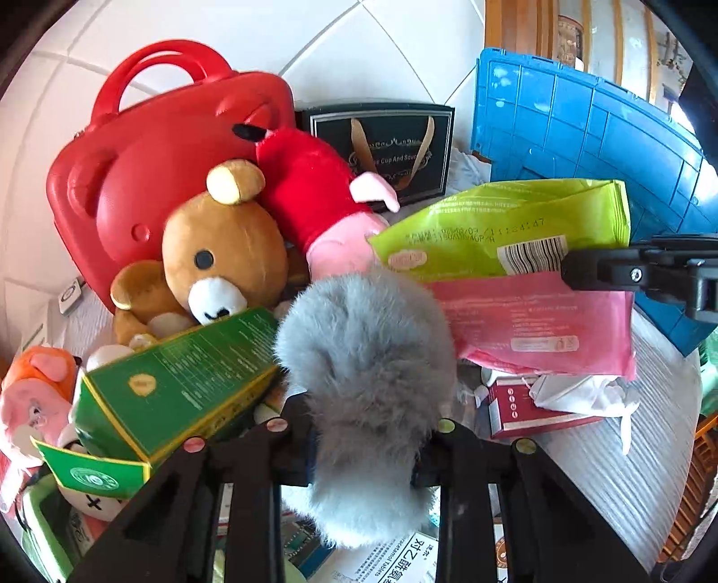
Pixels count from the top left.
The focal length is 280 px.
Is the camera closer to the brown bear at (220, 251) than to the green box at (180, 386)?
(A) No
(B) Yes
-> (A) No
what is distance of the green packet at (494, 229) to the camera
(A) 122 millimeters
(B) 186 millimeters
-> (A) 122 millimeters
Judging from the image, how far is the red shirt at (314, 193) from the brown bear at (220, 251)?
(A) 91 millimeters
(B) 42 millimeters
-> (A) 91 millimeters
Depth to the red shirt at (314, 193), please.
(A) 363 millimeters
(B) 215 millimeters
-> (B) 215 millimeters
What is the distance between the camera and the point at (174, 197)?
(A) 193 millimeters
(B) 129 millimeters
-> (A) 193 millimeters
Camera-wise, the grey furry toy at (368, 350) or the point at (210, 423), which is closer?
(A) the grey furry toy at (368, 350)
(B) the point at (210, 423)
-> (A) the grey furry toy at (368, 350)
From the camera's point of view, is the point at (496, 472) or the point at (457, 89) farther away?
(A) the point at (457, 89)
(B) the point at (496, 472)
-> (A) the point at (457, 89)
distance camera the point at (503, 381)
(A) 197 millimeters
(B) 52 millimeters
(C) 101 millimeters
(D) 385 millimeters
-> (A) 197 millimeters
